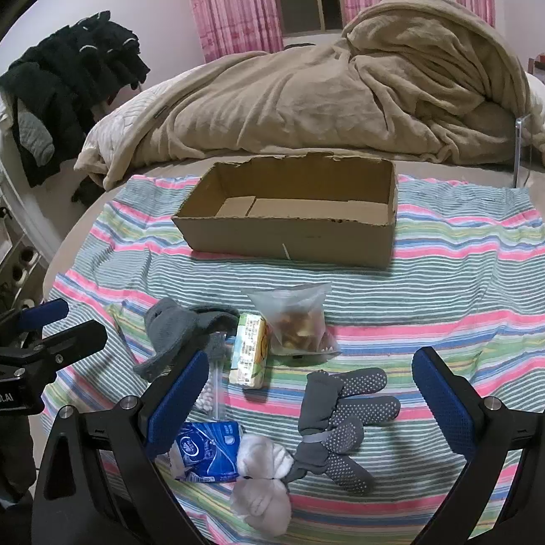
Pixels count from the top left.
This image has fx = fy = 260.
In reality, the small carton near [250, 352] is 0.030 metres wide.
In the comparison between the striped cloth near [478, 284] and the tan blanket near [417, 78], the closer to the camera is the striped cloth.
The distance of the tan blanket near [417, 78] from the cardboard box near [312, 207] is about 0.374 metres.
